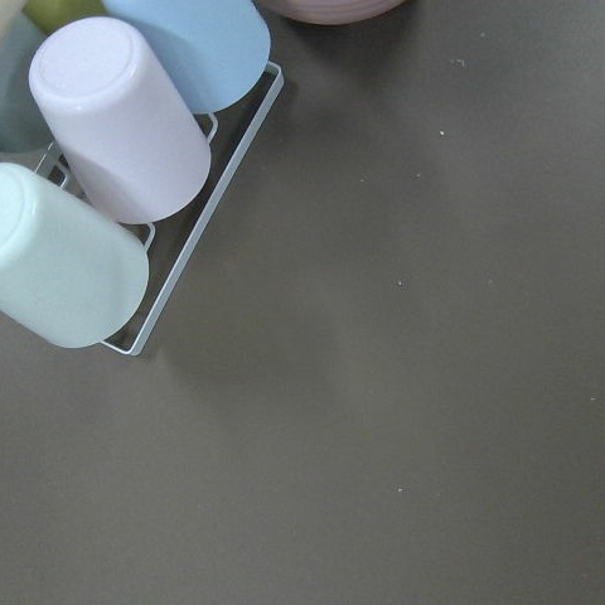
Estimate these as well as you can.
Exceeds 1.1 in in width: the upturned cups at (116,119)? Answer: Yep.
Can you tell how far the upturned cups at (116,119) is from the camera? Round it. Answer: 27 cm.
